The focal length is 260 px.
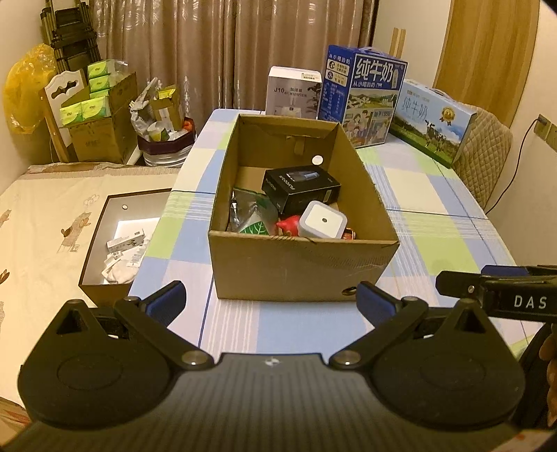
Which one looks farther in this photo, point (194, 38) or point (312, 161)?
point (194, 38)

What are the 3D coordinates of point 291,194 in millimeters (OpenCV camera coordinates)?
(28, -42, 418)

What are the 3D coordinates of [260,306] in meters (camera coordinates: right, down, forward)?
(-0.017, 0.114, 0.333)

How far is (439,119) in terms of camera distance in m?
0.64

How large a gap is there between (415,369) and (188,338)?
0.978 ft

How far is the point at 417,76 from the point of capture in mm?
813

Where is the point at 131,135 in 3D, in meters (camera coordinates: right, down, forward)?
(-0.676, -0.404, 1.066)

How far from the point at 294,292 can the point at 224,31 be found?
1.47m

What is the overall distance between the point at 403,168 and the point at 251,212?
0.48 meters

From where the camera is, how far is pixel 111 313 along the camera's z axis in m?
0.08

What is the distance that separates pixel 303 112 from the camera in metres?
0.61

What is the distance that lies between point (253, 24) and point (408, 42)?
87.5 centimetres

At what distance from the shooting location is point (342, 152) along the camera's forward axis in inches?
19.10

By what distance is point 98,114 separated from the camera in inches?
31.72

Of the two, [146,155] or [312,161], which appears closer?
[312,161]

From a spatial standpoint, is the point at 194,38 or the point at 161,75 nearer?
the point at 194,38

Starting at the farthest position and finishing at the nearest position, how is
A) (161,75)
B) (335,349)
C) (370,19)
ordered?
(161,75), (370,19), (335,349)

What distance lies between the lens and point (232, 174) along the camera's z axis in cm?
45.9

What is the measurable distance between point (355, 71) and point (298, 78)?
0.449 ft

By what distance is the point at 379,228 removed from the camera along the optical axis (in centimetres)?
31.6

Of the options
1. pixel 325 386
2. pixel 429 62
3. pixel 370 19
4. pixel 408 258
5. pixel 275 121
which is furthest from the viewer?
pixel 370 19

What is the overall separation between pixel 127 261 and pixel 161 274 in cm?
36.9

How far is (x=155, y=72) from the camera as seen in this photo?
1299 mm
